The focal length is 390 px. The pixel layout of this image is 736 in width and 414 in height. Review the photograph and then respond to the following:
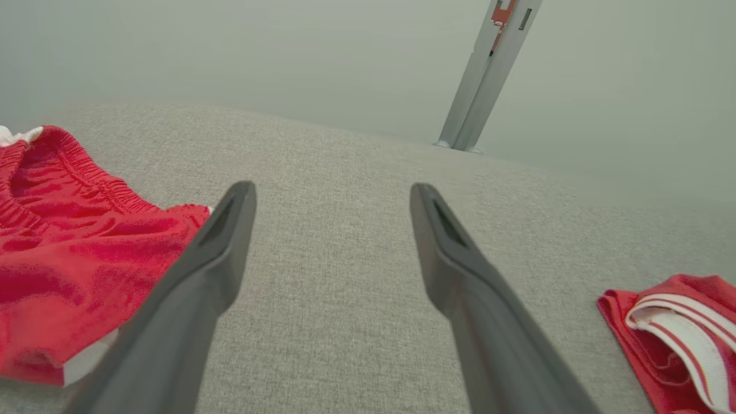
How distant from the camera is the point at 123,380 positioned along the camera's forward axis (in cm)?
5.6

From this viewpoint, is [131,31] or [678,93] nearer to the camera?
[131,31]

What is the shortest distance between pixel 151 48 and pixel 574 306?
2.370 feet

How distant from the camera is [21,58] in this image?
2.067 ft

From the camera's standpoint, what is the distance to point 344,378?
0.200 m

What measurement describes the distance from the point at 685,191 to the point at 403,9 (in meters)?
0.697

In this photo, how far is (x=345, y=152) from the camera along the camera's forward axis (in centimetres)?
37.9

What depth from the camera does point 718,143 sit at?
794 millimetres

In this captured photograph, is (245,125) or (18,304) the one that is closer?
(18,304)

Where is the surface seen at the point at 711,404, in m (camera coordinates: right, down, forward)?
(0.171, 0.099, 0.214)

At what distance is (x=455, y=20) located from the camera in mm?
639

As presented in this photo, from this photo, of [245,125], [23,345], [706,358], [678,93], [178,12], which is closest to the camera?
[23,345]

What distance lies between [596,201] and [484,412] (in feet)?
1.368

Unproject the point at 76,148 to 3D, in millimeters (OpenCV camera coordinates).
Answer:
(-224, -44, 270)

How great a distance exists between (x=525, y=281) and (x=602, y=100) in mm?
597

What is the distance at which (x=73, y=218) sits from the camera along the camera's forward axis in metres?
0.224

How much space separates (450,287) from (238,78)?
0.694m

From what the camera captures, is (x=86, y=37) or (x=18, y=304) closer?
(x=18, y=304)

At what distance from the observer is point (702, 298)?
0.257 m

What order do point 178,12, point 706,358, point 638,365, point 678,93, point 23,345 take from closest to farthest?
point 23,345, point 706,358, point 638,365, point 178,12, point 678,93

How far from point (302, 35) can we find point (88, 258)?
0.582m

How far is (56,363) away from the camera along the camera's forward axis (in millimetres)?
127

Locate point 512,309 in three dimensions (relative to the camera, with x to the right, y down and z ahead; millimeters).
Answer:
(25, 18, 73)
